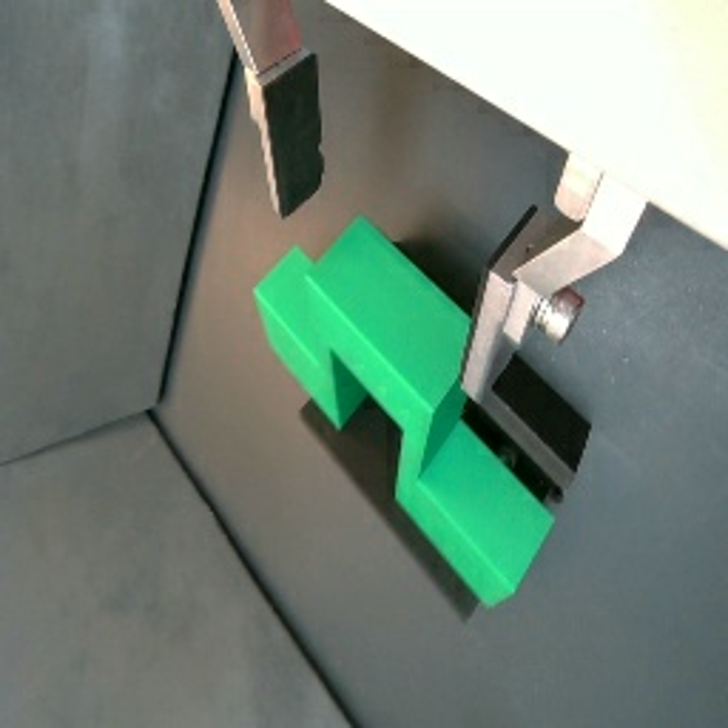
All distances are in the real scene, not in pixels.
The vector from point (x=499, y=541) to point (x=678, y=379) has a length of 9.0 cm.
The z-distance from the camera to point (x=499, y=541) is 18.2 cm.
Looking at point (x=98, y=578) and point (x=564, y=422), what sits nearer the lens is point (x=564, y=422).
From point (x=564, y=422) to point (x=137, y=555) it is 33.8 cm.
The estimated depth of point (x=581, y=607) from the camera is 21.9 cm.
